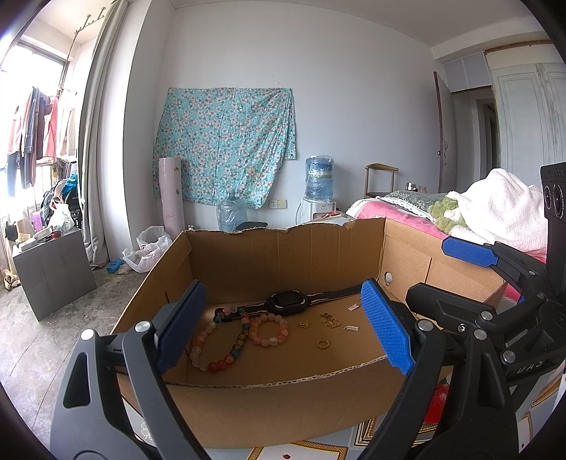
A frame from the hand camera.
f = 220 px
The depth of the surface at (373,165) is 2395 mm.
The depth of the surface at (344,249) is 298 mm.
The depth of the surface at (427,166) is 2563 mm.
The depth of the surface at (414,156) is 2500 mm.
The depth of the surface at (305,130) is 2293 mm.
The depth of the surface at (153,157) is 1999 mm.
